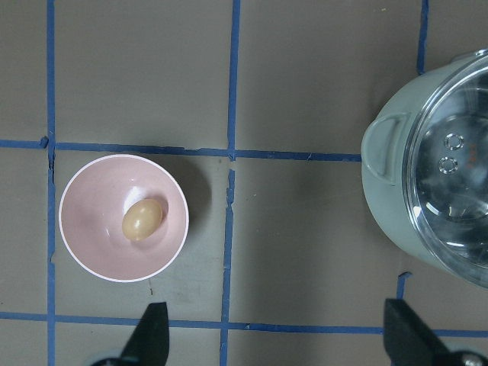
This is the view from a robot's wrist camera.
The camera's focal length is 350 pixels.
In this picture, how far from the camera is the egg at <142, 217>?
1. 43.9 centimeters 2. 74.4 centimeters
1
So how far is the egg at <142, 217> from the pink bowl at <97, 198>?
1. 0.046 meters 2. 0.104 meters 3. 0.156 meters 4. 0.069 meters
4
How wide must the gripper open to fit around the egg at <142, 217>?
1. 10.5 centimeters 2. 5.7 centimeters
2
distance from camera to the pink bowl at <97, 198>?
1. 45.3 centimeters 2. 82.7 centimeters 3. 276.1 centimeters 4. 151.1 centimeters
1
